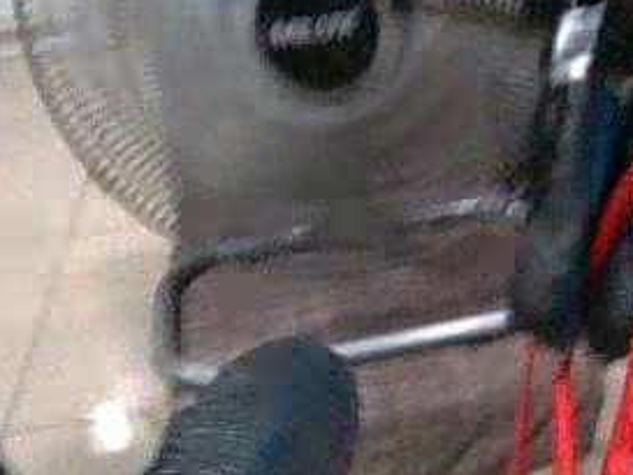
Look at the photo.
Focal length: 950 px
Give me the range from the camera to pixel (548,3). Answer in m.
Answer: 0.217 m
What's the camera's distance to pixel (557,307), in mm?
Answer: 163 mm
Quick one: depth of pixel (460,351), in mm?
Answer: 882 mm
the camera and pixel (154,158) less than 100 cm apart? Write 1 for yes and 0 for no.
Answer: 1
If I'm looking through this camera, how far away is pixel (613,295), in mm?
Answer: 162 mm
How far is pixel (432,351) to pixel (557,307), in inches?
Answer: 28.8 in
